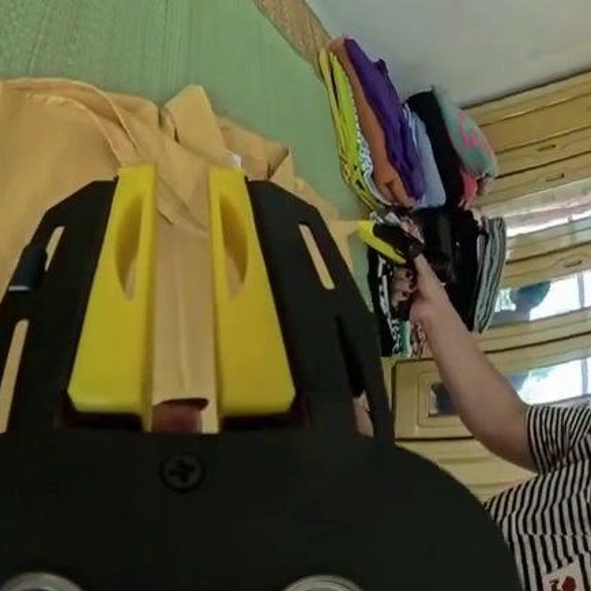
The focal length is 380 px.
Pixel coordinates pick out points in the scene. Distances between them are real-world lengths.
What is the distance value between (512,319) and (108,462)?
1.953 m

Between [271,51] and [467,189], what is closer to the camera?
[271,51]

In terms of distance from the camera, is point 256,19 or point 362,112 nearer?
point 256,19

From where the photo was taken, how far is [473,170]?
130.8 cm

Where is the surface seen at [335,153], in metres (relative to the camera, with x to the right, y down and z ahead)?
(0.107, -0.329, 0.888)

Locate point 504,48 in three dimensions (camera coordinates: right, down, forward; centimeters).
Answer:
(90.6, -87.1, 124.3)

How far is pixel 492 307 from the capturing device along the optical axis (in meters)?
1.295

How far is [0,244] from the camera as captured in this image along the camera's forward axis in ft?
0.643

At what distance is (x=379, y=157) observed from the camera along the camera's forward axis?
908 millimetres

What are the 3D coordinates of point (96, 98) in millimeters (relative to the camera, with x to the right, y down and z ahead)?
(-158, -156, 252)

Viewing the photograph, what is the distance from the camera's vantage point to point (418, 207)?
1361 millimetres

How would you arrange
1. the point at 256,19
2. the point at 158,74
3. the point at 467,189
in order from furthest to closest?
the point at 467,189, the point at 256,19, the point at 158,74

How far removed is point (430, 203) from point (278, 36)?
2.894 ft

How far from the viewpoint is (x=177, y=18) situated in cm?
37.1

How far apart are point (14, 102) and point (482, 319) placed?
4.616 feet

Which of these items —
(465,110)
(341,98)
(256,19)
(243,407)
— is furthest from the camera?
(465,110)

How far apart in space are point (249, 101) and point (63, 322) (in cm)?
54.2

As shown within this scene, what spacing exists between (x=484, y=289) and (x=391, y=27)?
915 mm

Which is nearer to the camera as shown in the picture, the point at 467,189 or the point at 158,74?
the point at 158,74

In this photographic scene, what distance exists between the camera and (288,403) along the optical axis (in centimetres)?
7.3

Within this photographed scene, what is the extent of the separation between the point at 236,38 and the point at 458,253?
1.069 m

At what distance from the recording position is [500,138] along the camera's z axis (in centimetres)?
163.9

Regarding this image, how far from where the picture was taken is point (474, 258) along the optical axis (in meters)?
1.308
